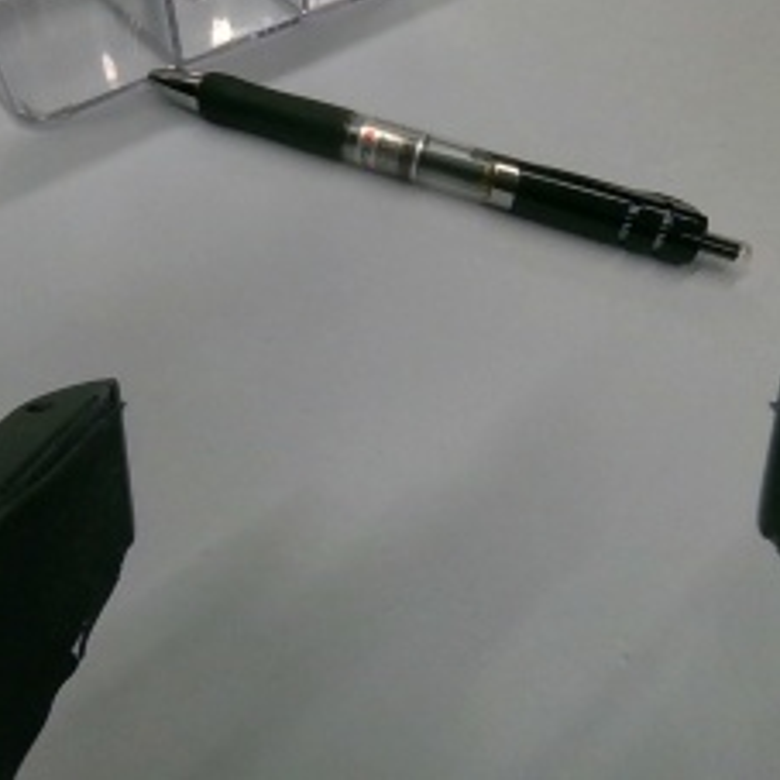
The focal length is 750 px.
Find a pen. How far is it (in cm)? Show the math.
Position in the image: (613, 214)
Opposite edges: (153, 75), (746, 253)
Size in pixels = sqrt((746 - 153)**2 + (253 - 75)**2) = 619 px
Physical size ~ 15.0 cm
Distance from the camera = focal length * physical size / size in pixels = 750 * 15.0 / 619 = 18.2 cm
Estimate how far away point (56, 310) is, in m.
0.16
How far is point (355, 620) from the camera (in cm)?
12.4
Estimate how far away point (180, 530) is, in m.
0.13
